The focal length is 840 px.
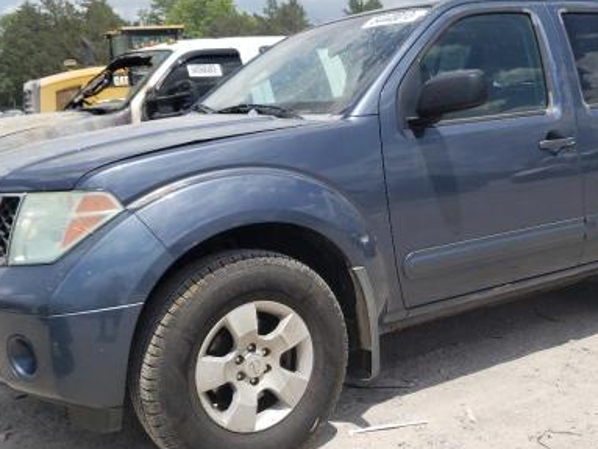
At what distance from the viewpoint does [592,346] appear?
15.3 ft

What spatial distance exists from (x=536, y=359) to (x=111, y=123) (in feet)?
14.7

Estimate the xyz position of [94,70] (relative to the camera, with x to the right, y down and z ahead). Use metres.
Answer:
(-2.78, -2.10, 11.77)

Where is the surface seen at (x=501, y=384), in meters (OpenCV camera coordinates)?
(1.03, 0.81, 4.18)

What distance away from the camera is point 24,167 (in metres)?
3.44

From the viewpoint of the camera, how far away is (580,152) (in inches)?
170

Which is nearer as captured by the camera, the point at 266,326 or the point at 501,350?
the point at 266,326

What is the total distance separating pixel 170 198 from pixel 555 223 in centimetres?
211

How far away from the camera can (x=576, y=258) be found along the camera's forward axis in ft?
14.6

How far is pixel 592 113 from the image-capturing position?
439 cm

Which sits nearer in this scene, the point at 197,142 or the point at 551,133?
the point at 197,142

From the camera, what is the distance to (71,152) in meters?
3.53

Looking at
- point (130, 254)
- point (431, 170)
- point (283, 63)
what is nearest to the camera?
point (130, 254)

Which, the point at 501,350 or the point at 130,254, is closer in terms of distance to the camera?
the point at 130,254

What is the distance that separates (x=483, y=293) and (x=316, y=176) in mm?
1151

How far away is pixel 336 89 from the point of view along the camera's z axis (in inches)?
155

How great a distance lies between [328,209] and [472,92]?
826mm

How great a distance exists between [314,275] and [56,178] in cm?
106

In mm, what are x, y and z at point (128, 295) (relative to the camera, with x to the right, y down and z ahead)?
(-604, 254, 3045)

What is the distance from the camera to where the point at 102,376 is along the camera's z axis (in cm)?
306

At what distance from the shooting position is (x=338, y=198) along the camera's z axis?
3534 millimetres

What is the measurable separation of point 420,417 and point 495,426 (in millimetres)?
357

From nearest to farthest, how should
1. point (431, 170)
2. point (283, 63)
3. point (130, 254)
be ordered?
point (130, 254)
point (431, 170)
point (283, 63)
